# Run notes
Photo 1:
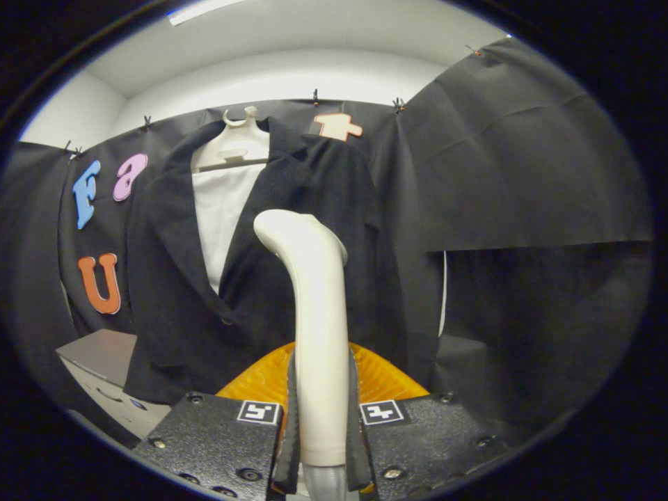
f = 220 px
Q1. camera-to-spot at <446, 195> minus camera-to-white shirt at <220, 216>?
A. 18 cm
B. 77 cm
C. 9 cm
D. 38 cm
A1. D

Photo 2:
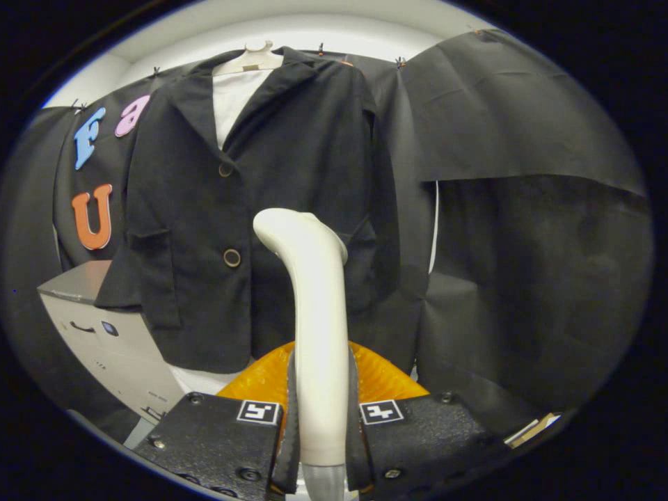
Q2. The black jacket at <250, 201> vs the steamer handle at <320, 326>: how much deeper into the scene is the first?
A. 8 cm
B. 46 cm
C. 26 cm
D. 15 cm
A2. D

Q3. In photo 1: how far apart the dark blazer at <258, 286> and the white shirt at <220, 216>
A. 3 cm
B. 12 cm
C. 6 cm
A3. B

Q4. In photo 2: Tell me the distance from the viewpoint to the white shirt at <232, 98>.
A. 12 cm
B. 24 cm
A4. B

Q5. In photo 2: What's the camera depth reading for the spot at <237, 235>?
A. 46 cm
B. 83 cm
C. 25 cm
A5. C

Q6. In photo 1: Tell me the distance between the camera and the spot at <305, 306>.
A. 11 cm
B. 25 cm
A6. A

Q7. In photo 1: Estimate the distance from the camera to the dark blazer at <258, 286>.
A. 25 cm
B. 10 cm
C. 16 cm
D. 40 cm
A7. A

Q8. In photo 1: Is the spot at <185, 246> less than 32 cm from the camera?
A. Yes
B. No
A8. A

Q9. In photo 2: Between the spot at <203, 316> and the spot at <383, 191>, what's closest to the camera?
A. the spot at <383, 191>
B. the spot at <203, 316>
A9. B

